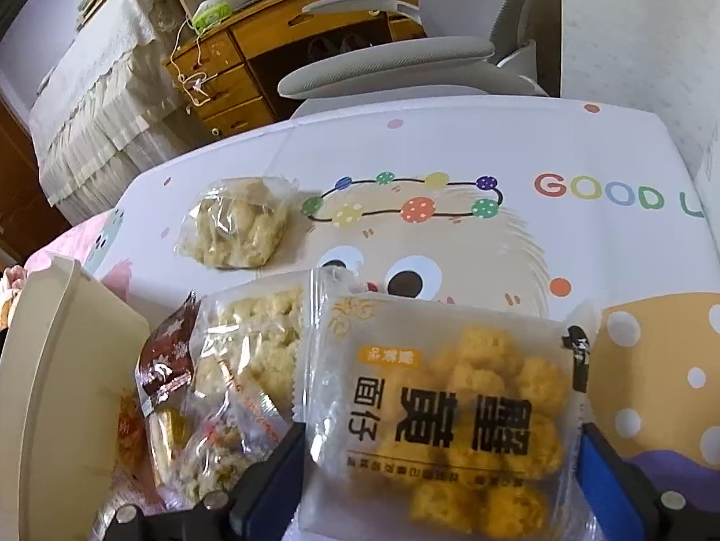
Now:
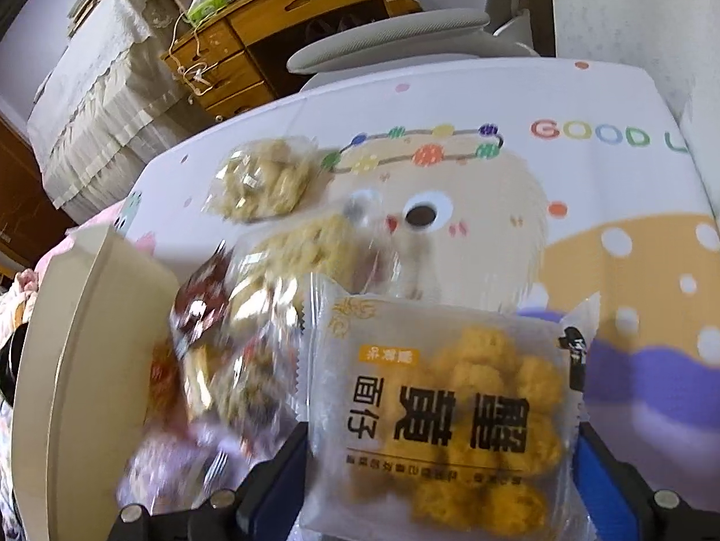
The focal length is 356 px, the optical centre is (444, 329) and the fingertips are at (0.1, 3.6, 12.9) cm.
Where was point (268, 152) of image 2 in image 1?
[243, 193]
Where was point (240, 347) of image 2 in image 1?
[205, 422]
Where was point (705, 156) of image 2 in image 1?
out of view
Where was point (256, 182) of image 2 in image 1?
[229, 228]
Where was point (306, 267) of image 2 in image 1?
[275, 348]
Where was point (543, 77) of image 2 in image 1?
[549, 120]
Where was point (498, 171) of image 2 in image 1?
[495, 234]
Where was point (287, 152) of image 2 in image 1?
[264, 194]
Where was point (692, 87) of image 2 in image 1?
[712, 138]
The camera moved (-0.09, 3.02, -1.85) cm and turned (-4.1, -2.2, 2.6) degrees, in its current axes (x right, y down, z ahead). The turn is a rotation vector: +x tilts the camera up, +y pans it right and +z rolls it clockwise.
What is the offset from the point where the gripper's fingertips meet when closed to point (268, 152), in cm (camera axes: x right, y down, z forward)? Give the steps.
In image 1: (243, 193)
Lens distortion: too large to triangulate
Depth ≈ 20.8 cm
Right of the camera ≈ -12.6 cm
Down from the camera ≈ -12.6 cm
From the fingertips = (right, down, depth) − fingertips = (-12.6, -12.6, 20.8) − (0.1, 3.6, 12.9) = (-12.7, -16.2, 7.9) cm
Between the fingers? no
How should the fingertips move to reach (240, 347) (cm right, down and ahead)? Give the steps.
In image 1: (205, 422)
Lens distortion: too large to triangulate
Depth ≈ 17.2 cm
Right of the camera ≈ -11.2 cm
Down from the camera ≈ 1.0 cm
From the fingertips = (right, down, depth) − fingertips = (-11.2, 1.0, 17.2) − (0.1, 3.6, 12.9) = (-11.3, -2.6, 4.3) cm
Between the fingers? no
